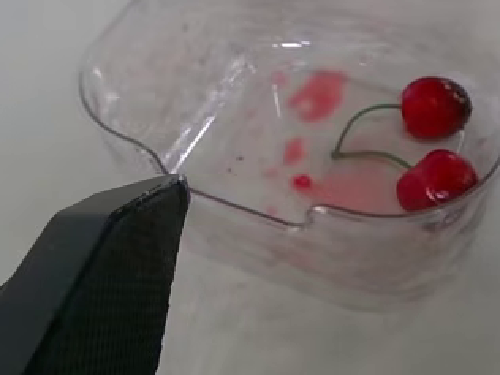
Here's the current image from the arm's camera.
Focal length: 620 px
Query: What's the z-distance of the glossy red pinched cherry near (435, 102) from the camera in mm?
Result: The depth is 272 mm.
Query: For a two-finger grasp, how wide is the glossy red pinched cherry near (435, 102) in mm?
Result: Probably around 30 mm.
